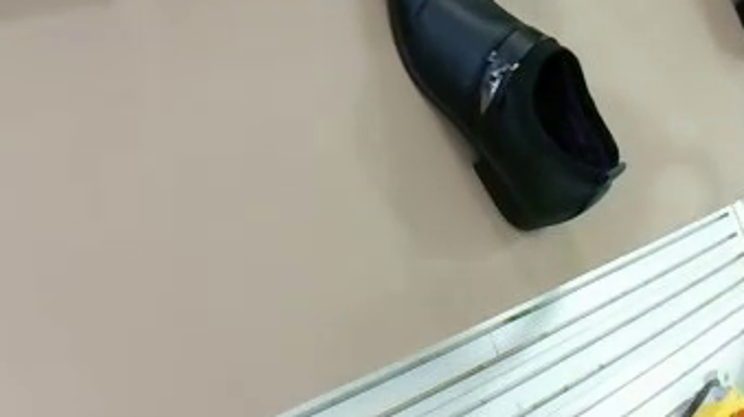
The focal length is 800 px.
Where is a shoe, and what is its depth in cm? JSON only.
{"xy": [512, 91], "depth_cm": 57.1}
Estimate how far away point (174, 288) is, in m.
0.488
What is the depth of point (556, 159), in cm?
57.7
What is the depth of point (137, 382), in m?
0.462
